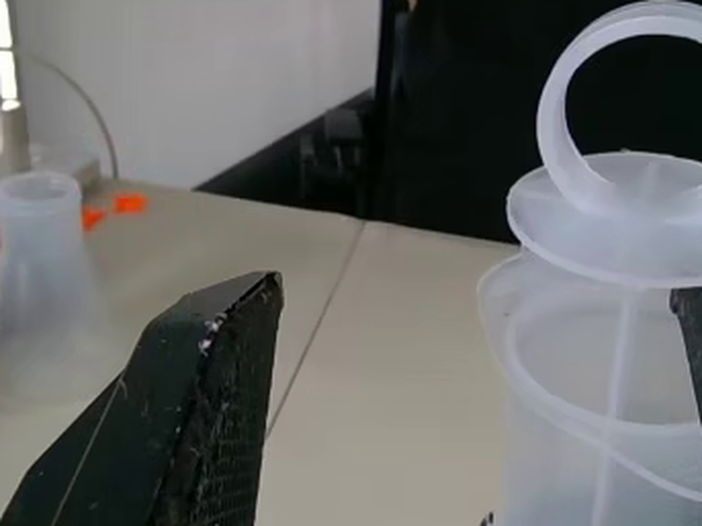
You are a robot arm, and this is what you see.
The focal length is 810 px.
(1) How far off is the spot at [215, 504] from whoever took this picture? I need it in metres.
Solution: 0.075 metres
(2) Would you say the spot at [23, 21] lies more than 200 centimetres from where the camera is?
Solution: No
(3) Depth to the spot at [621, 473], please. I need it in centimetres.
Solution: 11.6 centimetres
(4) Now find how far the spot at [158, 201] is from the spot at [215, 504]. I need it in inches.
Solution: 29.3 inches
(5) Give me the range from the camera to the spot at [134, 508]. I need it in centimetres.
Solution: 6.2 centimetres
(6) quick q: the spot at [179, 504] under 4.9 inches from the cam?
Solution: Yes
